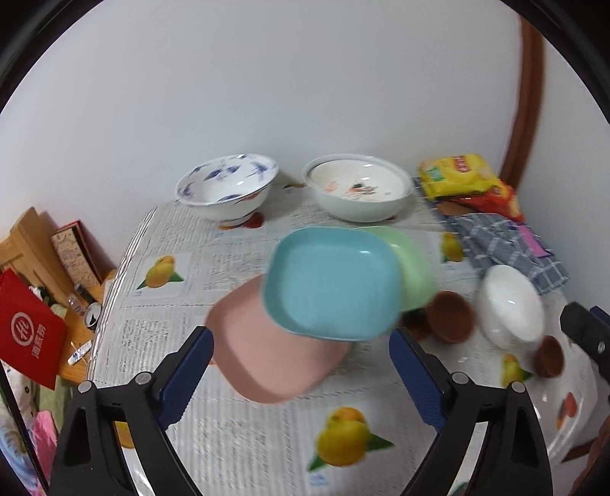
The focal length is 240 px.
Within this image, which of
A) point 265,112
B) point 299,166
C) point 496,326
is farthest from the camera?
point 299,166

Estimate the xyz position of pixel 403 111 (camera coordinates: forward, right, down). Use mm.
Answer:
(393, 220, -333)

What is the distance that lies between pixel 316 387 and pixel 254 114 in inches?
18.19

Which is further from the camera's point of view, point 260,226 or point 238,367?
point 260,226

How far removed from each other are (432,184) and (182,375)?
50.4 cm

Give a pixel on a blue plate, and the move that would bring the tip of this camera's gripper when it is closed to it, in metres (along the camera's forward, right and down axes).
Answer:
(334, 282), offset (0.137, 0.038, -0.015)

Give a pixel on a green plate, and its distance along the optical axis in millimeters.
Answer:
(414, 267), 324 millimeters

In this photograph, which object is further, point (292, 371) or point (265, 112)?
point (265, 112)

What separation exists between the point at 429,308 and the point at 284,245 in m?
0.19

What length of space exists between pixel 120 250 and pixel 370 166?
0.71 m

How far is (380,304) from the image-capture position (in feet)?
0.75

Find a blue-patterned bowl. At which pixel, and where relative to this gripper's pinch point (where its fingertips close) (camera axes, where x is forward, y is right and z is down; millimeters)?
(227,187), offset (310, -150, -193)

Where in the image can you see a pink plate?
(267,355)

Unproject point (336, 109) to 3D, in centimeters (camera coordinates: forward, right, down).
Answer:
(39.1, 6.9, -31.1)

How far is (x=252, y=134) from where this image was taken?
410 millimetres

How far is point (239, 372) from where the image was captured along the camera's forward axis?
0.742ft

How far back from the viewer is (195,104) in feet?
1.13

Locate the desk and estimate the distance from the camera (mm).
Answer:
(244, 427), 191 mm

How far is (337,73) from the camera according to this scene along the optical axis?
335mm

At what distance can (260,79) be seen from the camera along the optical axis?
0.33 metres

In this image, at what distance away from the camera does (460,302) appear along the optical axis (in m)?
0.25

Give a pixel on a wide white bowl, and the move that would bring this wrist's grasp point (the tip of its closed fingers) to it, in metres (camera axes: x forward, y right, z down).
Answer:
(358, 187), offset (0.325, 0.119, -0.195)

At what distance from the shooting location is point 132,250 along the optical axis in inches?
14.44
